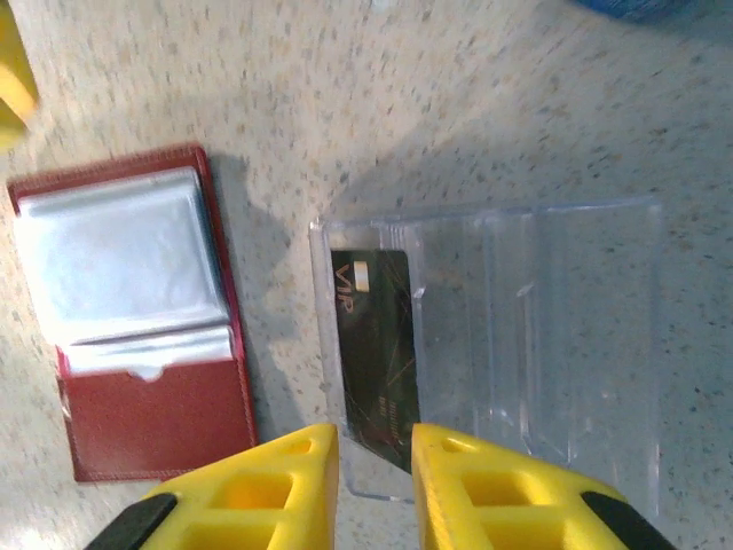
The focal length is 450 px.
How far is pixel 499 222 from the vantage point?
0.619 feet

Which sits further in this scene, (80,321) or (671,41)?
(80,321)

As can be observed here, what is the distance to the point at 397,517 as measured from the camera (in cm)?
21.8

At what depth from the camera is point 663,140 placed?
0.174 meters

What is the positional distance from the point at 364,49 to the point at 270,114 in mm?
49

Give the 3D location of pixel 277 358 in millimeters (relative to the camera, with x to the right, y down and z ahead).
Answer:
(-43, 37, 214)

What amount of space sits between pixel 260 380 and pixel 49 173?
0.143 metres

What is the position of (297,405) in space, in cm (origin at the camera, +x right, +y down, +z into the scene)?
(-3.4, 6.1, 21.7)

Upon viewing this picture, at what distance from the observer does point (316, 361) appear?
211mm

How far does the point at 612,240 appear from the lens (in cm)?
18.3

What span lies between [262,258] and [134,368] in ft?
0.280

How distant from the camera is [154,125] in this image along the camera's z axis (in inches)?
8.11

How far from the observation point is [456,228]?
192mm

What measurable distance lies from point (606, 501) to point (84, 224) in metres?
0.226

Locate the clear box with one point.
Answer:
(550, 344)

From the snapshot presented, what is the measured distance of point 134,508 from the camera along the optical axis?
0.199ft

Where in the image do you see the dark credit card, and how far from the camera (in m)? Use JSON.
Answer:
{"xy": [372, 344], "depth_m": 0.171}

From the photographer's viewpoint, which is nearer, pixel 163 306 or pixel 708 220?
pixel 708 220
